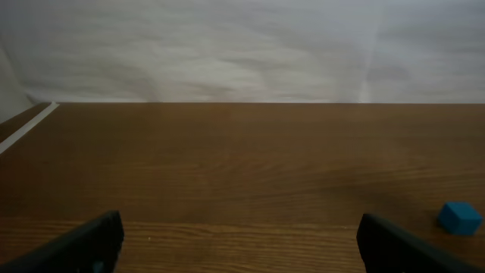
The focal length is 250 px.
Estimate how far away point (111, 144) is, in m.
0.476
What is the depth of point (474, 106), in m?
0.589
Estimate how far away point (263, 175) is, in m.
0.389
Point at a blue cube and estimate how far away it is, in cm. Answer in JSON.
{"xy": [460, 217], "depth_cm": 27.9}
